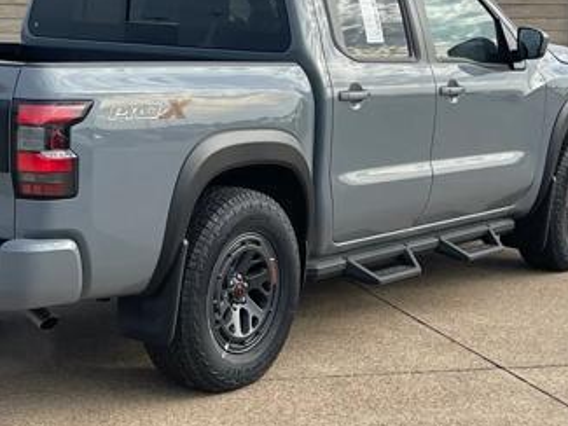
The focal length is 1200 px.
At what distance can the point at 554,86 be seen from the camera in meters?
7.13

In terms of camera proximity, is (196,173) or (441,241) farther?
(441,241)

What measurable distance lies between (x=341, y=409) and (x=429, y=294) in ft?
7.08

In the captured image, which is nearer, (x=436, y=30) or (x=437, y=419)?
(x=437, y=419)

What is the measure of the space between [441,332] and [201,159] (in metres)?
2.03

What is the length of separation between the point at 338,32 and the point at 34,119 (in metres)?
1.93

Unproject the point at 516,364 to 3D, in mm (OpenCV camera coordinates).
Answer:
(1061, 690, 5633)

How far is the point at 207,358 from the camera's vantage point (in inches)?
190

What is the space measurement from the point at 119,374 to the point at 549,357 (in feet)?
6.65

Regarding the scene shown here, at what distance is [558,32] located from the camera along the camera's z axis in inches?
755

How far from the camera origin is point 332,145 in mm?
5387

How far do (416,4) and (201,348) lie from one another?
7.61ft

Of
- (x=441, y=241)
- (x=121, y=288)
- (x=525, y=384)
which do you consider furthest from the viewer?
(x=441, y=241)

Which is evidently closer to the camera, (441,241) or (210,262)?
(210,262)

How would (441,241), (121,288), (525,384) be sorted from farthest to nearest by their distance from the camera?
(441,241)
(525,384)
(121,288)

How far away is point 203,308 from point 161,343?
222 mm

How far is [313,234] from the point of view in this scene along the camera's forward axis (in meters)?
5.43

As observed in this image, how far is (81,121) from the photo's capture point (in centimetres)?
412

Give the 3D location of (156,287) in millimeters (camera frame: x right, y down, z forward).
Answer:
(-492, 286, 4619)

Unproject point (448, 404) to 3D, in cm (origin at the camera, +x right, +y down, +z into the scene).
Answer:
(67, 78, 502)

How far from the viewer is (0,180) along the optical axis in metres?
4.11

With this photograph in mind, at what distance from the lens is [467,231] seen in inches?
262

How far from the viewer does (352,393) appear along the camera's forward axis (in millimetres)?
5112
